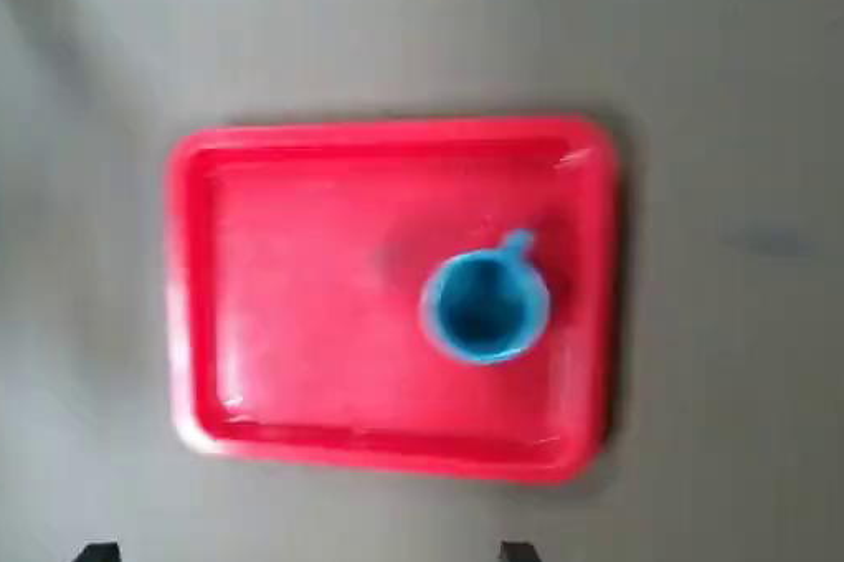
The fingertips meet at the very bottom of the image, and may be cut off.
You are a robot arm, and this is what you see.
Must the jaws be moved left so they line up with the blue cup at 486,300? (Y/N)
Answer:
N.
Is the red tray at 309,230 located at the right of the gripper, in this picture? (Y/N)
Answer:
N.
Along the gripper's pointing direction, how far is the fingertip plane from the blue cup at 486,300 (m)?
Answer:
0.337 m.
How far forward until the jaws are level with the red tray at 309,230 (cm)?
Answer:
37.5 cm.
